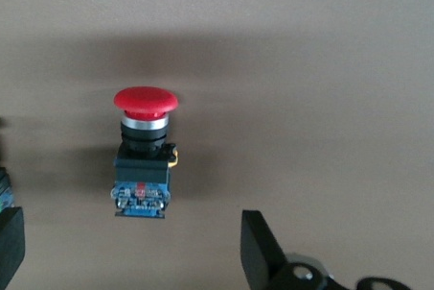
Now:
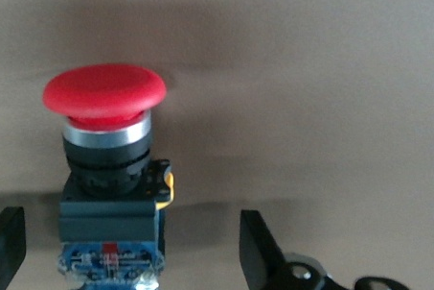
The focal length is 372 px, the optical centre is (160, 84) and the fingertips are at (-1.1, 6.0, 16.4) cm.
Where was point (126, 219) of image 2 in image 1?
[151, 170]
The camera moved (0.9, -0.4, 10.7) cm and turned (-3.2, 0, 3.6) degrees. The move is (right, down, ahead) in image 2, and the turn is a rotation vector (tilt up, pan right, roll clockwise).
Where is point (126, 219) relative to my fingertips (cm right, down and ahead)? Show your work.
Same point in image 1: (151, 170)
Lens distortion: small
Without the rotation = (151, 170) rotated by (3.2, 0, -3.6) degrees = (156, 149)
Shift in y = 149 − 219 = -70 px
Pixels from centre = 149 − 84 = 65 px
Depth = (focal length × move down − pixels from centre × move ahead) / shift = (372 × (-0.4) − 65 × 10.7) / (-70) = (-148.8 − 695.5) / (-70) = -844.3 / (-70) = 12.1 cm
Right of the camera = (x − centre x) × depth / focal length = (126 − 160) × 12.1 / 372 = -1.1 cm
Down from the camera = (y − centre y) × depth / focal length = (219 − 84) × 12.1 / 372 = 4.4 cm
From the fingertips = (right, down, depth) − fingertips = (-1.1, 4.4, 12.1) − (-1.1, 6.0, 16.4) = (0.0, -1.6, -4.3) cm
Between the fingers? no
